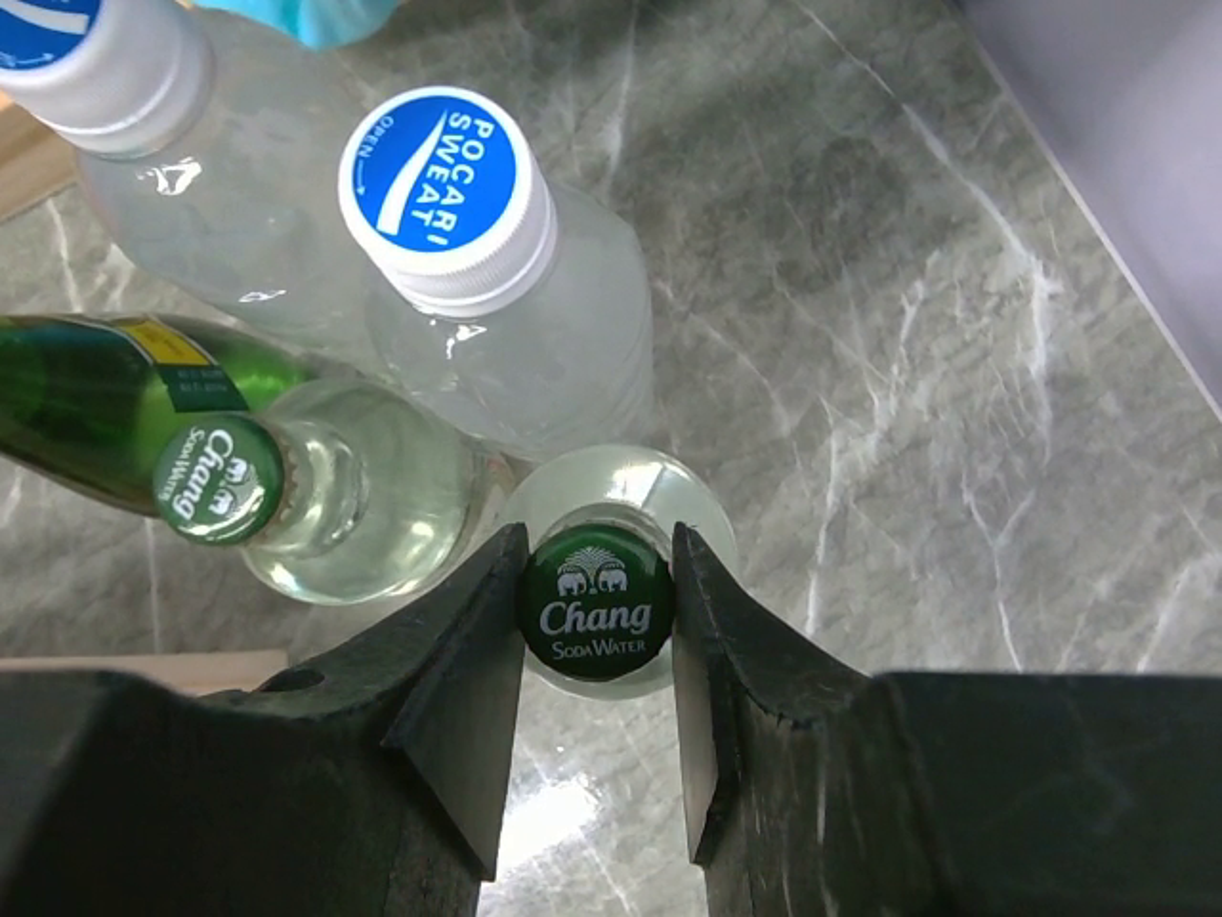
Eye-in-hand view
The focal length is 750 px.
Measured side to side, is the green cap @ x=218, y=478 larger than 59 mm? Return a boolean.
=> False
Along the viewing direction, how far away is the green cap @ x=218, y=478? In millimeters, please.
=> Depth: 147 mm.
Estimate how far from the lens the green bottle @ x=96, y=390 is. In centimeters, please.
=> 18.4 cm or so.
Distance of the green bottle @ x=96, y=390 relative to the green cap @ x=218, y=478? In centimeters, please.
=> 6.7 cm
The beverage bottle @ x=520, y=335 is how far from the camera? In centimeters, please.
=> Somewhere near 14.2 cm.
